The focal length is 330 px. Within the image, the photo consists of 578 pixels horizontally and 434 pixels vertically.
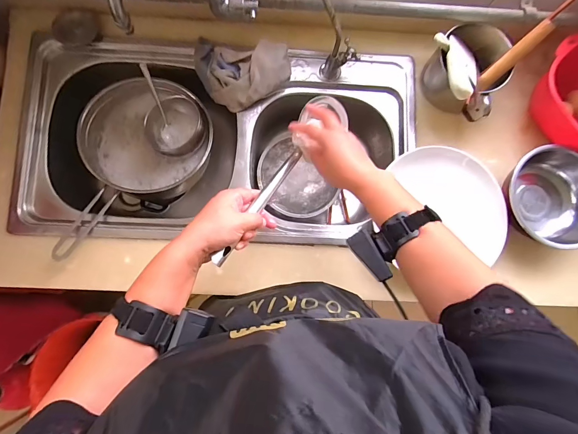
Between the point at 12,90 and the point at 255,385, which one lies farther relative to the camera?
the point at 12,90

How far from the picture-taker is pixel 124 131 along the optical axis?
698 millimetres

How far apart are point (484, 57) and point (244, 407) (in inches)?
27.88

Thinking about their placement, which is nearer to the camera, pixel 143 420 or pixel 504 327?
pixel 143 420

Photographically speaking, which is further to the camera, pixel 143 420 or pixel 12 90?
pixel 12 90

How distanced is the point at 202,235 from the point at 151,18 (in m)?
0.524

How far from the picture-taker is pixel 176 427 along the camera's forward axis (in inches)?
7.60

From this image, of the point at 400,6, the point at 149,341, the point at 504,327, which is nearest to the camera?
the point at 504,327

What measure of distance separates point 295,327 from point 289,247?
0.342 m

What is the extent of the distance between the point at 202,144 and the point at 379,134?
38.8 cm

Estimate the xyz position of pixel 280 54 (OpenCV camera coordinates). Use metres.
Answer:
(-0.015, -0.299, 0.600)

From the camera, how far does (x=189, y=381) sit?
0.727 ft

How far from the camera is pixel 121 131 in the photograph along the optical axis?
27.46 inches

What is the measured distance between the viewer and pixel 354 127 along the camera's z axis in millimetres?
780

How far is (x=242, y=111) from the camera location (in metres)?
0.639

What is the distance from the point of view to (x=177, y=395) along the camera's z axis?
0.214m

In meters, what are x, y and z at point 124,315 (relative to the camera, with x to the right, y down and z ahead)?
(-0.169, 0.100, 0.332)

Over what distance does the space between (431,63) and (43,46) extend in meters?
0.753

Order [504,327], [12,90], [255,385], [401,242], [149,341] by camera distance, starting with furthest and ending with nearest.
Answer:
1. [12,90]
2. [401,242]
3. [149,341]
4. [504,327]
5. [255,385]

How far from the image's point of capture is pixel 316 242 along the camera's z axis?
0.603 metres

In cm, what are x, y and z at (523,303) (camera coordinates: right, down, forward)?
(21.5, 8.0, 29.9)

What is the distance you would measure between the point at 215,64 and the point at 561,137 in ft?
2.206

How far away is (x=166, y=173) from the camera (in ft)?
2.265
